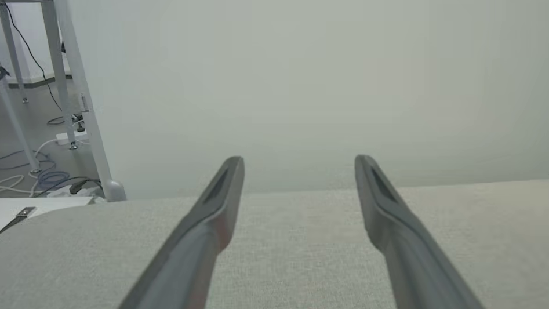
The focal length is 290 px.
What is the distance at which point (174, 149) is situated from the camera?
68.0 centimetres

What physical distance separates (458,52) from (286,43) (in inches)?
14.39

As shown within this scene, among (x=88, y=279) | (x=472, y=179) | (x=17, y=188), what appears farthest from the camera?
(x=17, y=188)

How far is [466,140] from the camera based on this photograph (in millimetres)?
664

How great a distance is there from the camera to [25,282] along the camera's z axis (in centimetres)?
31.1

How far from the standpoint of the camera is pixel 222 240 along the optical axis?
8.3 cm

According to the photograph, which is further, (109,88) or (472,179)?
(472,179)

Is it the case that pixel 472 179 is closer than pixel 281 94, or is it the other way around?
pixel 281 94

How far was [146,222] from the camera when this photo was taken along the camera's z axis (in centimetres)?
40.0

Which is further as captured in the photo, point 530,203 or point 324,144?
point 324,144

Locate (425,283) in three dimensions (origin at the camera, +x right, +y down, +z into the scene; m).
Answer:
(0.034, 0.029, 0.063)

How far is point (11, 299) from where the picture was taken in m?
0.292

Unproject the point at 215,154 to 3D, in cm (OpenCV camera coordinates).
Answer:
(-13.9, -0.1, 68.5)

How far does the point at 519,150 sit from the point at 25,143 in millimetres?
1737

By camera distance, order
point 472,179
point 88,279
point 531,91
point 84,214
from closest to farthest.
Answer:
point 88,279 < point 84,214 < point 531,91 < point 472,179

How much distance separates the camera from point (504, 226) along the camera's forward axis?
37.8cm

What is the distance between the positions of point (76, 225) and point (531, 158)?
99.0cm

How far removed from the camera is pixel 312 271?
312mm

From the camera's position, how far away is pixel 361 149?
673mm

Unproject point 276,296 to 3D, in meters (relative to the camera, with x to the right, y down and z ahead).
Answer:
(0.002, 0.142, 0.286)

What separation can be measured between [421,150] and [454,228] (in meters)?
0.344

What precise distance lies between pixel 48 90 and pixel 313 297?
2.925m

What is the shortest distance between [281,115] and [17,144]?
1631 mm
